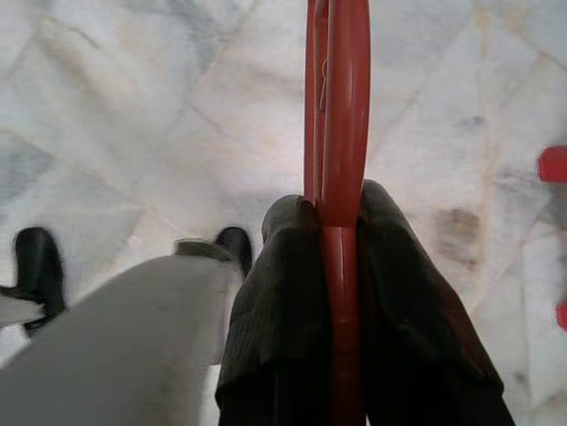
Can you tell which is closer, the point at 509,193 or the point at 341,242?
the point at 341,242

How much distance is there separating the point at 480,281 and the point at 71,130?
0.78 m

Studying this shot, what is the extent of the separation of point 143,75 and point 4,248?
1.233 feet

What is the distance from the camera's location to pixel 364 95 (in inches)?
2.73

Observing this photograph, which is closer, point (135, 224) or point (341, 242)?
point (341, 242)

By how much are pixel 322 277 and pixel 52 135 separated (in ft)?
2.25

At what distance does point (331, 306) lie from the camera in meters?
0.07

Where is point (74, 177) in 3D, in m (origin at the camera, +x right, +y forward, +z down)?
(-0.356, 0.607, -0.053)

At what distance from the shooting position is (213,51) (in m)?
0.61

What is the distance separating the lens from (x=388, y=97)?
0.63m

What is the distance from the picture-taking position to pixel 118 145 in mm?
608

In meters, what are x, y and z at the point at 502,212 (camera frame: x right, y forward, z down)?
(0.408, 0.662, 0.007)

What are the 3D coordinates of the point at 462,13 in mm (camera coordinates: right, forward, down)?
(320, 634, -348)

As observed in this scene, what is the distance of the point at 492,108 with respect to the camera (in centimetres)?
64.7

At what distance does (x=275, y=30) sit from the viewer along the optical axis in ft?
2.00

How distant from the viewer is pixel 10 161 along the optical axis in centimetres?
60.0

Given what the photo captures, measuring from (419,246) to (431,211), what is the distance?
2.067ft

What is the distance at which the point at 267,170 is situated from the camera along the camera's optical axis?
621mm

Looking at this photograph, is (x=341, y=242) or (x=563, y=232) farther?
(x=563, y=232)

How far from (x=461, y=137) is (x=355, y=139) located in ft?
2.18

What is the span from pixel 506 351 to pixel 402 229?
2.579 feet
